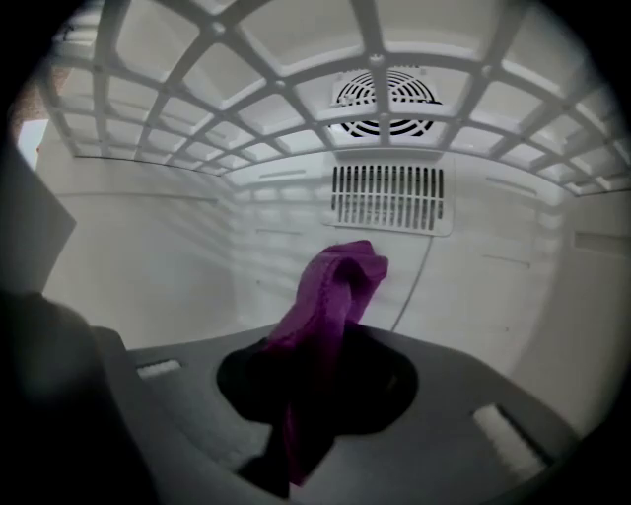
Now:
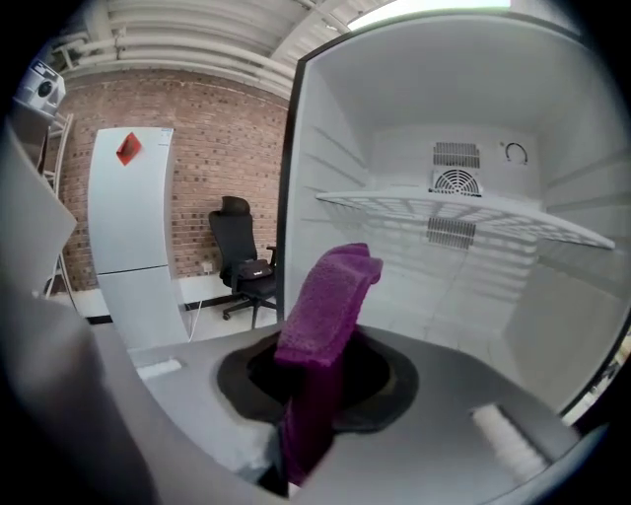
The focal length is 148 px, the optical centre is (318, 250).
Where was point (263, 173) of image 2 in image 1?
hidden
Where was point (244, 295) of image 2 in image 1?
hidden
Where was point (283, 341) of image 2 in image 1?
on the gripper
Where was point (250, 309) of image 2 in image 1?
hidden
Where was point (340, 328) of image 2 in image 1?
on the gripper
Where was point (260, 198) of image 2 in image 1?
hidden
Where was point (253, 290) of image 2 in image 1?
hidden
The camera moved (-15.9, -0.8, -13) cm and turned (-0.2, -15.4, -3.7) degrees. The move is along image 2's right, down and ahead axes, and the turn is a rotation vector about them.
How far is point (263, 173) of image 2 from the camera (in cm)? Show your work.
In image 1: hidden, so can't triangulate
Estimated depth ≈ 144.5 cm
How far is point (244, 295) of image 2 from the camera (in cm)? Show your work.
In image 1: hidden, so can't triangulate
Estimated depth ≈ 151.1 cm
